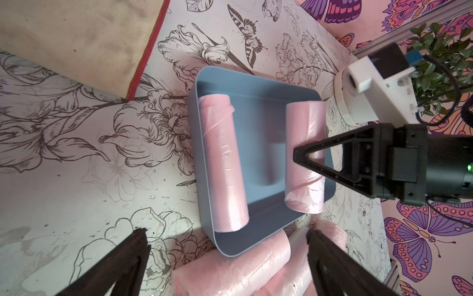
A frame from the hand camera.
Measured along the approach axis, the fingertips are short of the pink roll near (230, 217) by 51 millimeters.
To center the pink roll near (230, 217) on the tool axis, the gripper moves 1 millimeter right and 42 millimeters down.
